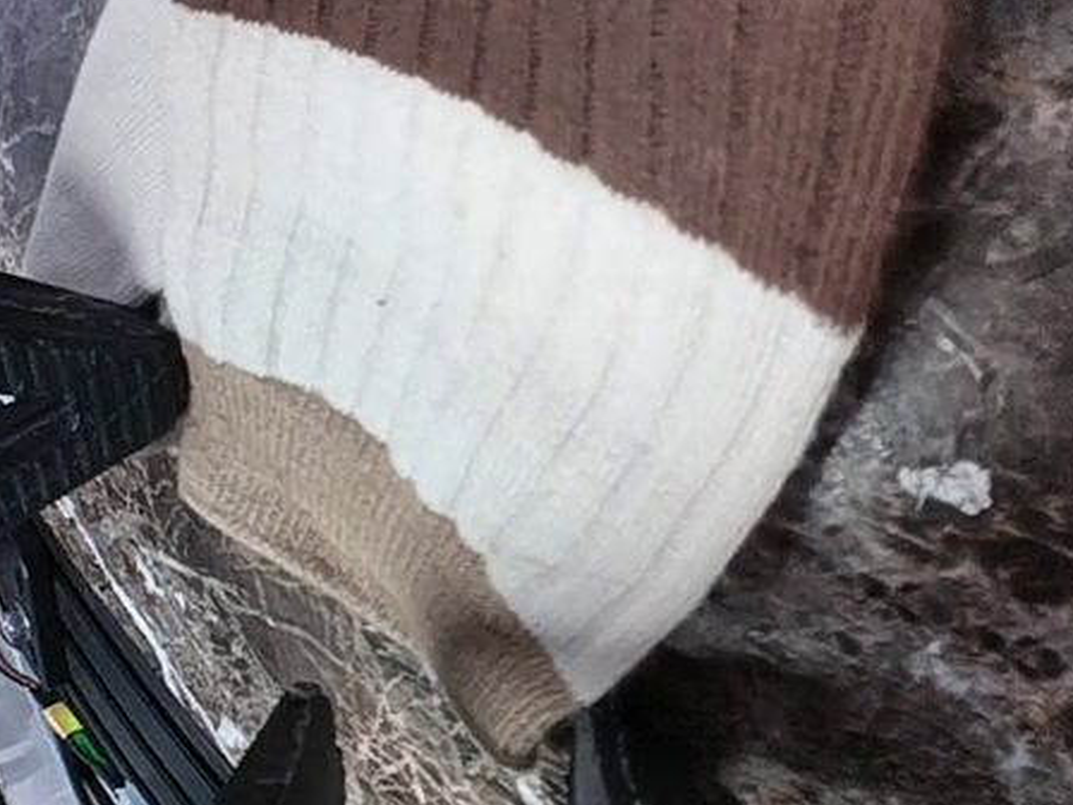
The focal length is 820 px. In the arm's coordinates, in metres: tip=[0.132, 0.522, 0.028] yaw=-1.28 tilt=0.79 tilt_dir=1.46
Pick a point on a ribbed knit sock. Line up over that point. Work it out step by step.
Ribbed knit sock: at (501, 171)
Spot straight below the gripper: (503, 709)
Gap right in the image ≈ -0.002 m
Gap up in the image ≈ 0.055 m
Image right, in the arm's axes = (cos(yaw), sin(yaw)) = (cos(-1.28), sin(-1.28)) = (0.287, -0.958)
Image up, in the arm's axes = (-sin(yaw), cos(yaw)) = (0.958, 0.287)
Move = gap right * image right + gap up * image up = -0.002 * (0.287, -0.958) + 0.055 * (0.958, 0.287) = (0.052, 0.018) m
New position = tip + move = (0.132, 0.522) + (0.052, 0.018) = (0.184, 0.540) m
Distance to move = sqrt(0.052^2 + 0.018^2) = 0.055 m
Lined up to begin with (within 0.02 m)? 0.055 >= 0.02, so no
